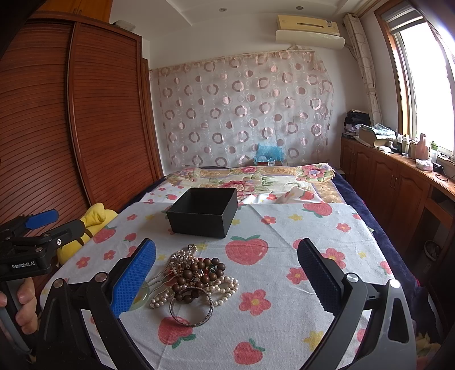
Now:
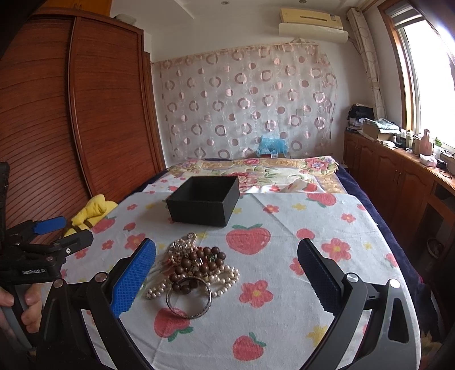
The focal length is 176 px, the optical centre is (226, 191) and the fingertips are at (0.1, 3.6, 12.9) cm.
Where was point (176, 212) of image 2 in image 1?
[176, 224]
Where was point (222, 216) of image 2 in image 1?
[221, 228]
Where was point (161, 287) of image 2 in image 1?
[163, 297]
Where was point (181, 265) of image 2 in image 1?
[182, 276]
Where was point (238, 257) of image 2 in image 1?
[237, 268]
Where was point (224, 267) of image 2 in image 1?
[224, 278]
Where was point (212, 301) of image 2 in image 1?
[213, 310]
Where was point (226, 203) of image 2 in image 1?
[225, 215]
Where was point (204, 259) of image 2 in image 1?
[204, 270]
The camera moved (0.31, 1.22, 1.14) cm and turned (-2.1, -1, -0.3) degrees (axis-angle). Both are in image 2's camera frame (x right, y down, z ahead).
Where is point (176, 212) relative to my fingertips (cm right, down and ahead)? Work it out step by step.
Same point in image 1: (176, 224)
Lens distortion: small
Without the rotation = (176, 224) rotated by (2.1, 1, 0.3) degrees = (179, 217)
Disparity in y = 217 - 212 = 5 px, too small to triangulate
Estimated depth ≈ 36.0 cm
Right of the camera ≈ -10.7 cm
Down from the camera ≈ 4.4 cm
Offset = (right, down, depth) - fingertips = (-10.7, 4.4, 36.0) - (0.1, 3.6, 12.9) = (-10.8, 0.8, 23.1) cm
Between the fingers? no
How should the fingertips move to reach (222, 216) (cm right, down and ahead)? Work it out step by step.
Same point in image 1: (221, 228)
Lens distortion: small
Without the rotation = (221, 228) rotated by (2.1, 1, 0.3) degrees = (224, 221)
Disparity in y = 221 - 216 = 5 px, too small to triangulate
Estimated depth ≈ 33.0 cm
Right of the camera ≈ -0.9 cm
Down from the camera ≈ 4.6 cm
Offset = (right, down, depth) - fingertips = (-0.9, 4.6, 33.0) - (0.1, 3.6, 12.9) = (-1.0, 1.0, 20.1) cm
Between the fingers? no
